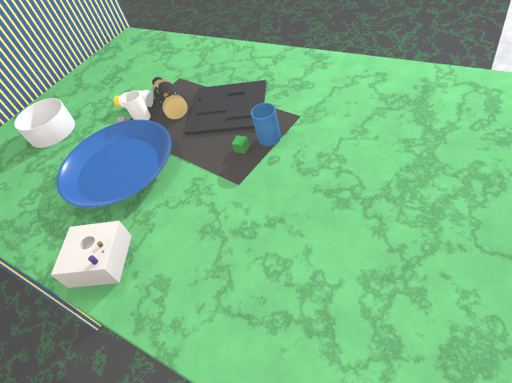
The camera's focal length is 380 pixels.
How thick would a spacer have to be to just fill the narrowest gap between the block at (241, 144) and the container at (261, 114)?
2 centimeters
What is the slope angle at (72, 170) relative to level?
38 deg
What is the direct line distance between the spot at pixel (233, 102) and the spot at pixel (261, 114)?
14 centimeters
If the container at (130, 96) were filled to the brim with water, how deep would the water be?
6 centimeters
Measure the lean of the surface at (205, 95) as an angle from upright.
89 deg
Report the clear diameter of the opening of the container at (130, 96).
4 centimeters
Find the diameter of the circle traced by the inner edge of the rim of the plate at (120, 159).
25 centimeters
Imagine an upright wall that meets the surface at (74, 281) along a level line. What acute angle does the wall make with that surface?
0 deg
